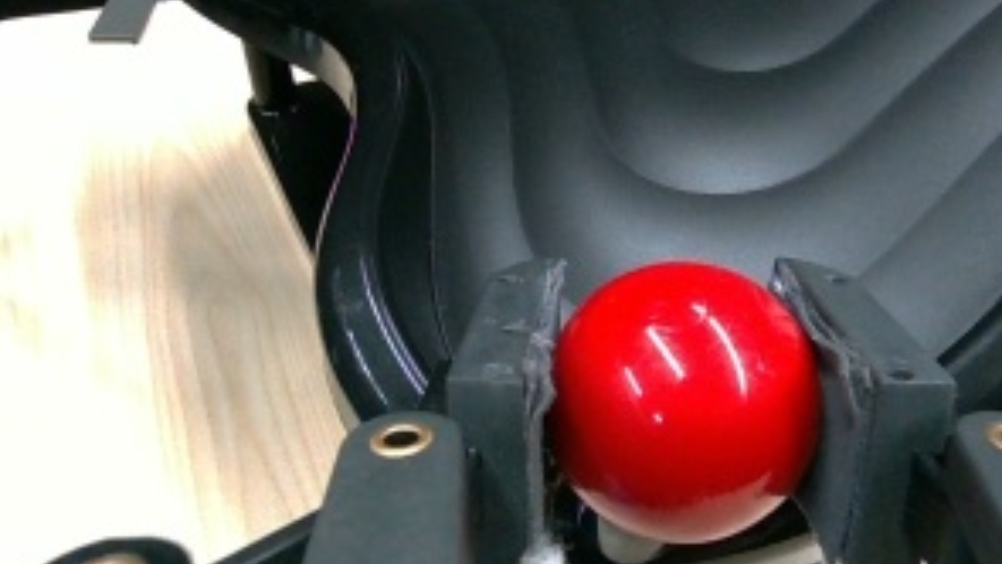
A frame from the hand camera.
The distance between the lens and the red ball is 76 millimeters.
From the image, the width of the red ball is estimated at 28 millimeters.
